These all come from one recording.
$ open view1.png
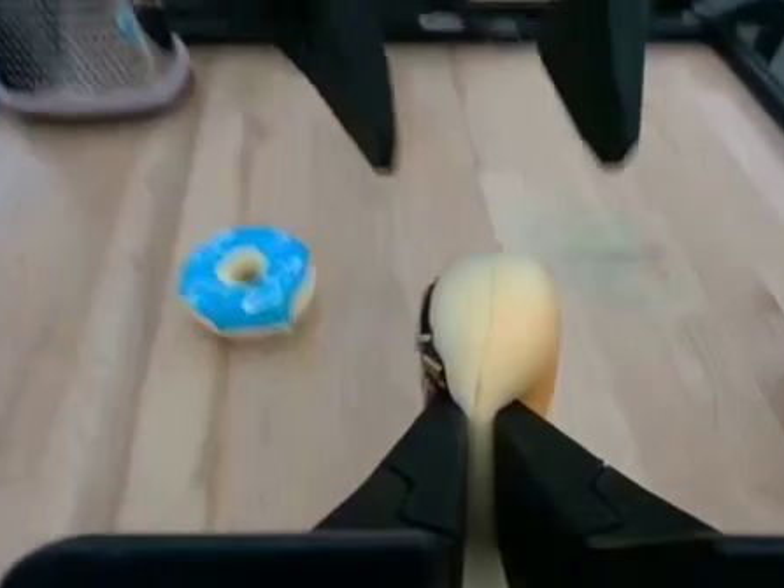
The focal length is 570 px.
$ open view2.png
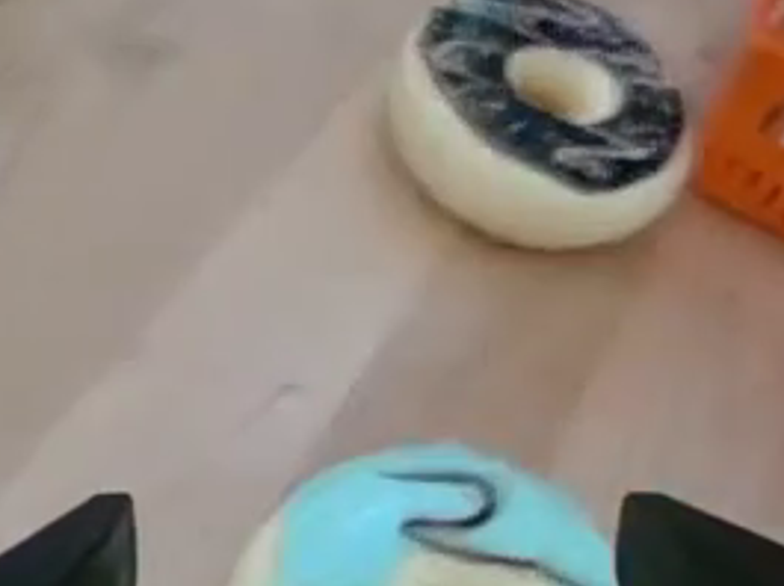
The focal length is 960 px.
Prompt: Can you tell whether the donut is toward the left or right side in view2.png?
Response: right

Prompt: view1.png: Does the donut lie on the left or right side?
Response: left

